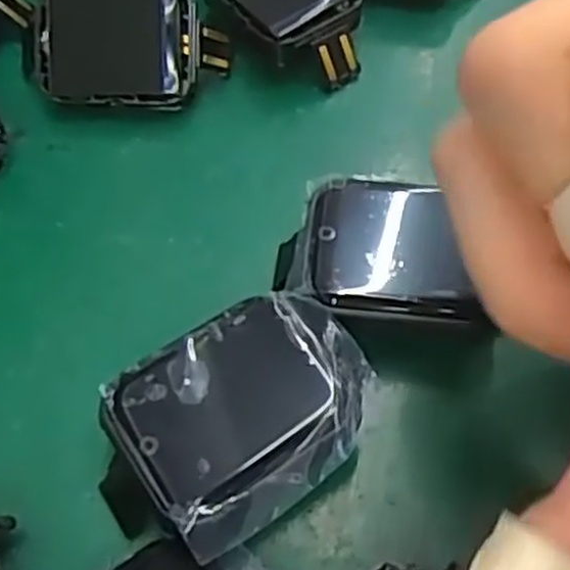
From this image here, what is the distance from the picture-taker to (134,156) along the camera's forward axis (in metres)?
0.206

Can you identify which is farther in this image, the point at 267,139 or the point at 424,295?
the point at 267,139

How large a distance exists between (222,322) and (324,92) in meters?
0.083

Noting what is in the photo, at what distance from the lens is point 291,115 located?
0.212 meters

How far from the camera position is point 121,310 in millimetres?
182

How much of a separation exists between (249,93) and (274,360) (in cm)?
9.0

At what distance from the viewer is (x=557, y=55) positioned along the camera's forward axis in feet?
0.343

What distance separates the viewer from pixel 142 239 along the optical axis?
0.192m

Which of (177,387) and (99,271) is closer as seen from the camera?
(177,387)

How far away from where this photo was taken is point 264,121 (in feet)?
0.692

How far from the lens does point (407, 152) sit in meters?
0.205

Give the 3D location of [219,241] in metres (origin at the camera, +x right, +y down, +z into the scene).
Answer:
(-0.015, -0.010, 0.190)

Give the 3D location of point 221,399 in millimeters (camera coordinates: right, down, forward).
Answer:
(-12, 21, 153)

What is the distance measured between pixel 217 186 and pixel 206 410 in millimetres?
69

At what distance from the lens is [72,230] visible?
0.195 m

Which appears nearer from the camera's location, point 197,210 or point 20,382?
point 20,382

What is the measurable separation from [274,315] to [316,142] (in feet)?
0.212

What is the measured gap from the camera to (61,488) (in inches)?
6.43

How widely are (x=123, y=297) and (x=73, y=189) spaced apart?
3.6 cm

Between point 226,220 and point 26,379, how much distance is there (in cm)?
5.7

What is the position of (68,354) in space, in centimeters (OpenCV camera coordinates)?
(-4.6, 1.5, 17.7)

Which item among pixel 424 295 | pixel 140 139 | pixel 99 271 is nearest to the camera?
pixel 424 295

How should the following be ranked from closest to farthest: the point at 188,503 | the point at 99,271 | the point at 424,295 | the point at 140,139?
the point at 188,503, the point at 424,295, the point at 99,271, the point at 140,139
